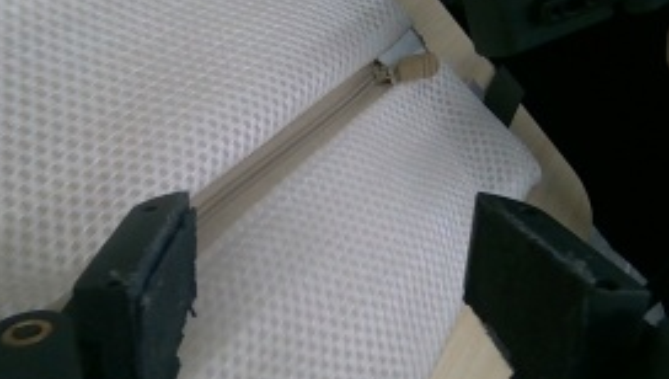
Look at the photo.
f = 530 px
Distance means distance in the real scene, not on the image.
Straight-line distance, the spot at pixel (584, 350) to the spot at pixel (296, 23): 161 mm.
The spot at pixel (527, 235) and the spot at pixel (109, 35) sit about 133 mm from each other.
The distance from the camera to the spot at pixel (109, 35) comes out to 157 mm.
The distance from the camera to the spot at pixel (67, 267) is 126 mm.
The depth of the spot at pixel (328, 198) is 184 mm.
